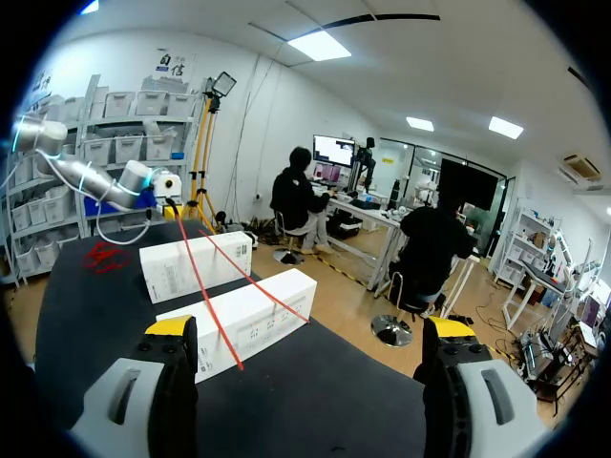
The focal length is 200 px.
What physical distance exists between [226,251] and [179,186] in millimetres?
259

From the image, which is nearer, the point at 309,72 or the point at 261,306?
the point at 261,306

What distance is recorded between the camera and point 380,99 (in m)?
3.149

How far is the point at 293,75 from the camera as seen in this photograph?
2577mm

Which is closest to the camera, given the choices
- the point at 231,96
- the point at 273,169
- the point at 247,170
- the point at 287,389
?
the point at 287,389

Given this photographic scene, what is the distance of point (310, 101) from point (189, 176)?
2.506 metres

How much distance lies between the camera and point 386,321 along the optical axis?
1.464 meters

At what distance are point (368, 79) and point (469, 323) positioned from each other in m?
3.627

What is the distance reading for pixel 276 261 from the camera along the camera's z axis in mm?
2194

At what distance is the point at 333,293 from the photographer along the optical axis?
182.1 cm

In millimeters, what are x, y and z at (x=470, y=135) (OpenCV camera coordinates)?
(3398, -2076, 2895)

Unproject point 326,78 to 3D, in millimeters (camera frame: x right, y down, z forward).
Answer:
(268, -2708, 2758)

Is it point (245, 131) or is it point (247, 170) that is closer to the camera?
point (245, 131)

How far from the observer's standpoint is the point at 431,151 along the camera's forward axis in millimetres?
4621

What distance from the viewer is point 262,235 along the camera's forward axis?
2.687m

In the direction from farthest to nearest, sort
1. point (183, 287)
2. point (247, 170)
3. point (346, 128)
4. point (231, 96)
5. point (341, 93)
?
point (346, 128) > point (341, 93) > point (247, 170) > point (231, 96) > point (183, 287)

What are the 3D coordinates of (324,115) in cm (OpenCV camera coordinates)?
(26.4, -231.7, 349.1)

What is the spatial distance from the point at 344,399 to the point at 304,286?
215 millimetres

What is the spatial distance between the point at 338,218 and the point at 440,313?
213.5cm

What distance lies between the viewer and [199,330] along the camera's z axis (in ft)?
0.669

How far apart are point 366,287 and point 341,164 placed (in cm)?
150.4

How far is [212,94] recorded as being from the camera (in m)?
1.362
